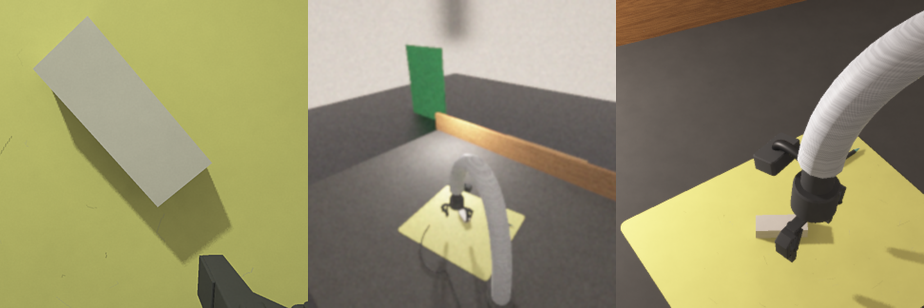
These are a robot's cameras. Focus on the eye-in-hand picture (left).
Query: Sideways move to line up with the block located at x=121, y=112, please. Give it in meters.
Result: 0.011 meters to the right.
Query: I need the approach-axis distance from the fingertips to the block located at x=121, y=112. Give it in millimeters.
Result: 25 millimeters.
